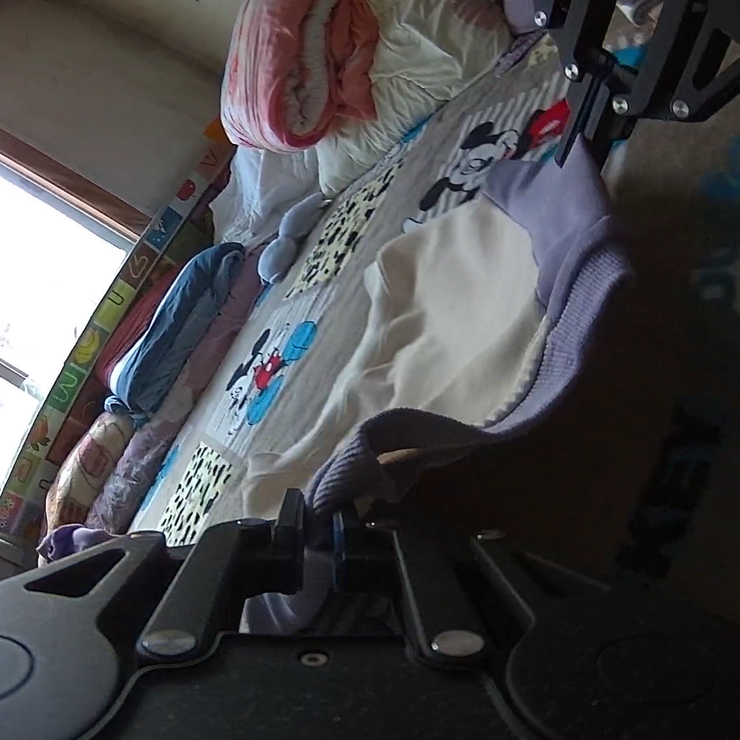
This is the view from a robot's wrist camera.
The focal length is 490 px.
Seen from the camera, the lilac garment at (x=67, y=539) lies at a depth of 45.3 centimeters.
The distance between the lens and the blue garment at (x=143, y=377) is 126.3 centimeters.
In the real world, the longest dimension of the blue garment at (x=143, y=377) is about 56.0 centimeters.
The distance of the lilac garment at (x=67, y=539) from the blue garment at (x=143, y=377) is about 85.6 centimeters.
